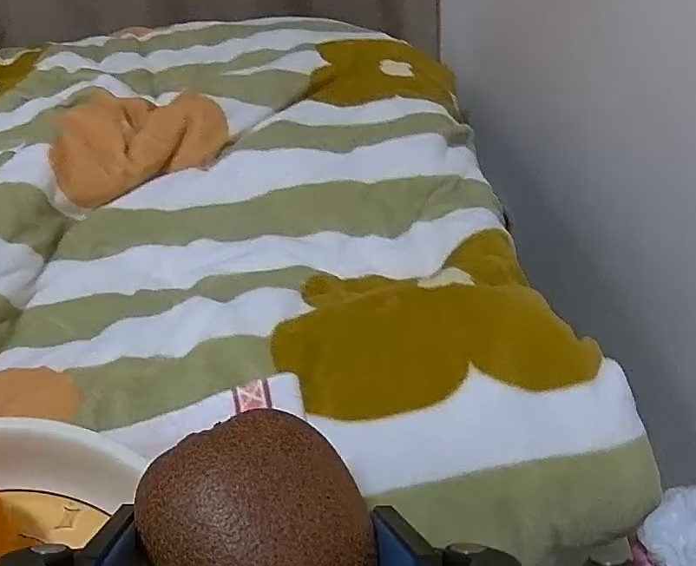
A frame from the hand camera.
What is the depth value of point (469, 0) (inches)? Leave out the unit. 40.2
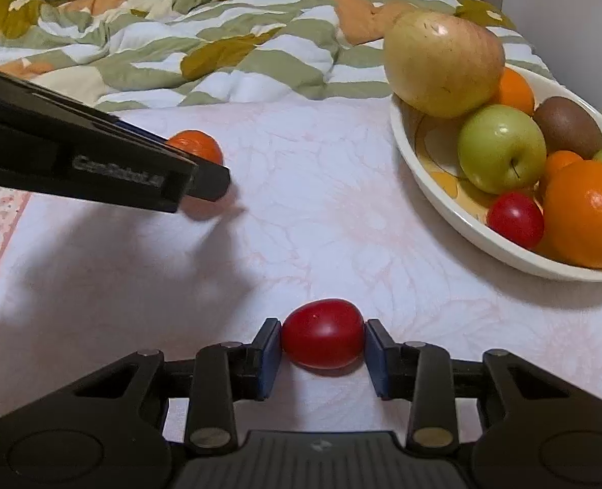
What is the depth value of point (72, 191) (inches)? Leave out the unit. 3.4
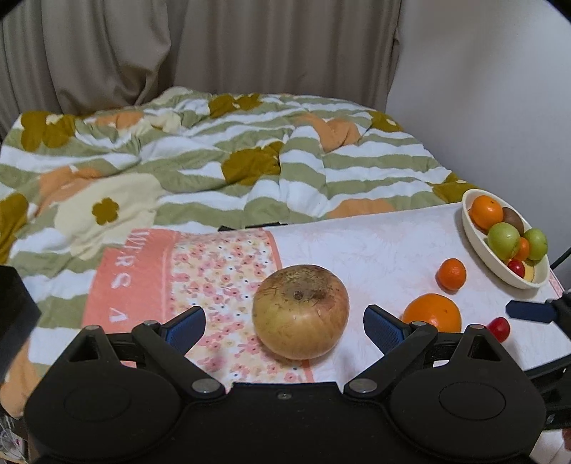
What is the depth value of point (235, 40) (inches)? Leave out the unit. 37.3
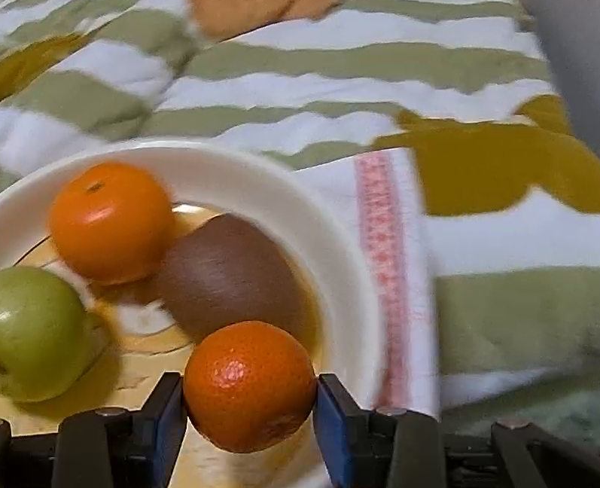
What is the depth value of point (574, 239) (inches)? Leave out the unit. 15.3
